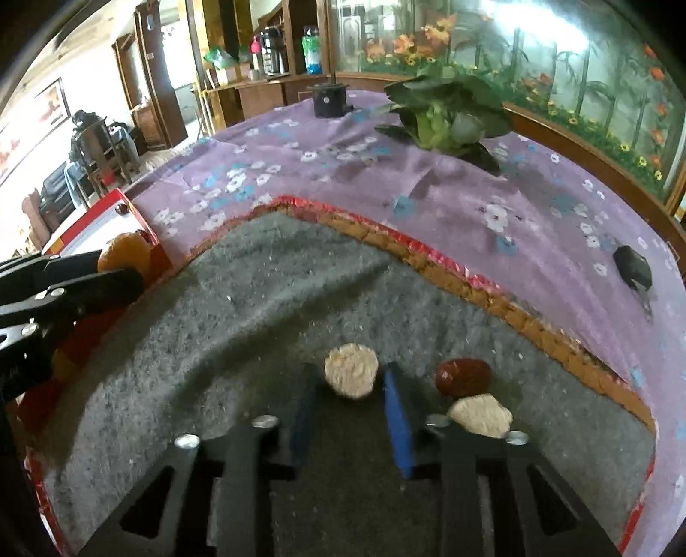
From where this photo was taken, how far away is the red date seen at (x=462, y=377)? (in centimetres)
Somewhere near 10.8 cm.
Is the surface at (x=336, y=386) in front of the surface at (x=452, y=482), as seen from the camera?
no
How far into the scene is the surface at (x=130, y=220), counting from the camera? (in centimetres)
That's 22.8 cm.
So is the surface at (x=170, y=243) further from the camera than 10 cm, would you say?
yes
closest to cam between the surface at (x=305, y=493) and the surface at (x=555, y=241)?
The surface at (x=305, y=493) is nearer.
How far is it from the surface at (x=452, y=482) over to the red date seen at (x=462, y=377)? (in centimetres)
My estimate is 6.3 cm.
